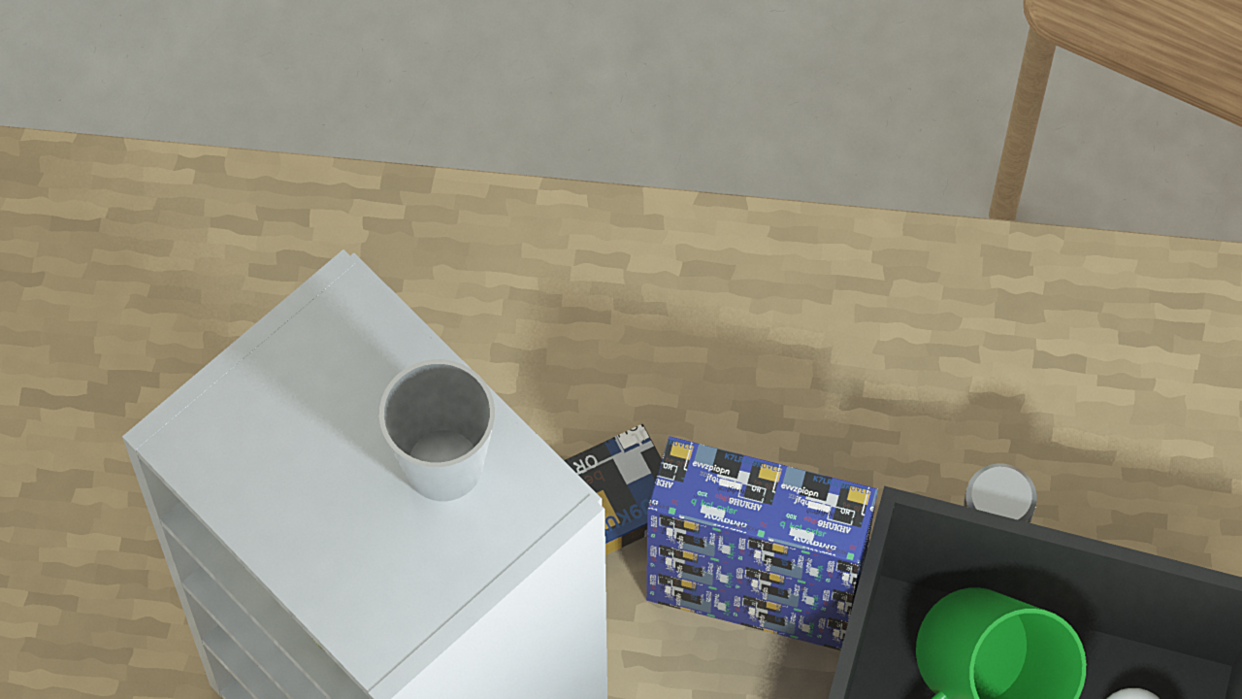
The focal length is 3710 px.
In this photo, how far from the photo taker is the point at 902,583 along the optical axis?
2881 mm

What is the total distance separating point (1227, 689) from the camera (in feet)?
9.32

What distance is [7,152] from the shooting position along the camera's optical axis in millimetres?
3026

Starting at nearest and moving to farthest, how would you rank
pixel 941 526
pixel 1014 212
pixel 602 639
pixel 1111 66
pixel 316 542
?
pixel 316 542, pixel 602 639, pixel 941 526, pixel 1111 66, pixel 1014 212

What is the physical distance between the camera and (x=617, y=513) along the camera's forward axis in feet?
9.44

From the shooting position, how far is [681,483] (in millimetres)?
2691

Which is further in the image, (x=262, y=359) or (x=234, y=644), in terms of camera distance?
(x=234, y=644)

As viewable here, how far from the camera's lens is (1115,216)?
381.5 cm

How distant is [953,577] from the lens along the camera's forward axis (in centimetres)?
284.2

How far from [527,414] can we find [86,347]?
0.36 metres

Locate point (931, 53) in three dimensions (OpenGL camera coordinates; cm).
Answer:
(32.5, 31.0, -388.6)

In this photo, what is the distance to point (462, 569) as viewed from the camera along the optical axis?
2323 mm

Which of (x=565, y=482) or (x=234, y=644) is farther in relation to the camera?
(x=234, y=644)

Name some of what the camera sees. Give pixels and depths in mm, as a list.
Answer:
- box (757,542): 2686 mm

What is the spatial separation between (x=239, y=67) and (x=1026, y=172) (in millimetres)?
832

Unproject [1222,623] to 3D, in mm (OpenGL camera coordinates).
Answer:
(450, -205, -2776)

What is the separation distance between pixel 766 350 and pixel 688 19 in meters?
1.01

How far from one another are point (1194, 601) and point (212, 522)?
0.80 meters
